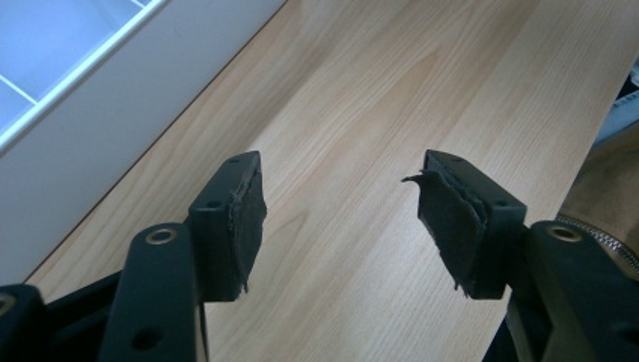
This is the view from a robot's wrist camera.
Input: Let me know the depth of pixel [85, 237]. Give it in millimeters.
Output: Roughly 171 millimeters.
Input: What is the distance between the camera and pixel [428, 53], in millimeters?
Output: Maybe 224 millimeters.
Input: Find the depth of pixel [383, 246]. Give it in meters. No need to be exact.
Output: I'd say 0.19 meters.
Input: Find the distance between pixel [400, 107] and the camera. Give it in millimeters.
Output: Its depth is about 210 millimeters.
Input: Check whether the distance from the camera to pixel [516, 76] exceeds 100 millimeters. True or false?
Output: true
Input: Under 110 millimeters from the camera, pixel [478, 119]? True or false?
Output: false
